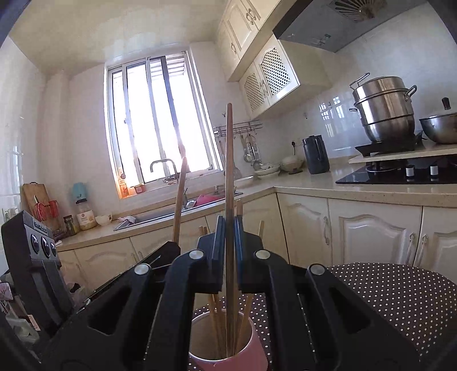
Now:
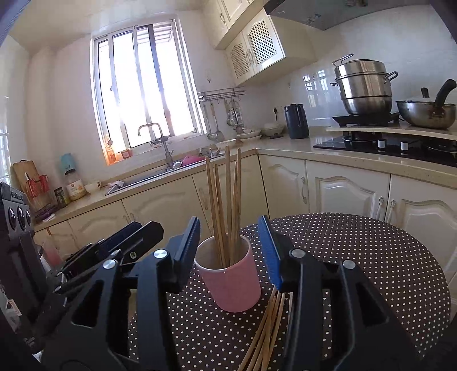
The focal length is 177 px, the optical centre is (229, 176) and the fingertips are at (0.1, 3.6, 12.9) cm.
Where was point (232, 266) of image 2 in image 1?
[231, 357]
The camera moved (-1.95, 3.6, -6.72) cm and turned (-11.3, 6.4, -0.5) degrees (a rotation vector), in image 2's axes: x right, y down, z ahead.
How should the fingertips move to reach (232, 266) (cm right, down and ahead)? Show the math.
Same point in image 1: (231, 357)
Lens distortion: too large to triangulate
Estimated depth: about 18.7 cm
Right of the camera: about 0.4 cm
Down from the camera: about 10.5 cm
Offset = (right, down, depth) - fingertips = (0.4, 10.5, 18.7) - (0.1, 3.6, 12.9) = (0.3, 6.9, 5.8) cm
Is that point where the fingertips would close? no
